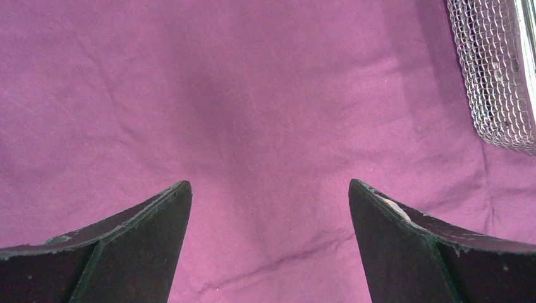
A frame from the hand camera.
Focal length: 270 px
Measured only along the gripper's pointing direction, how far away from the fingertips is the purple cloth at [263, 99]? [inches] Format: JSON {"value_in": 4.2}
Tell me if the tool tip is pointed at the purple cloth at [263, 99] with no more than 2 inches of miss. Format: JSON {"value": true}
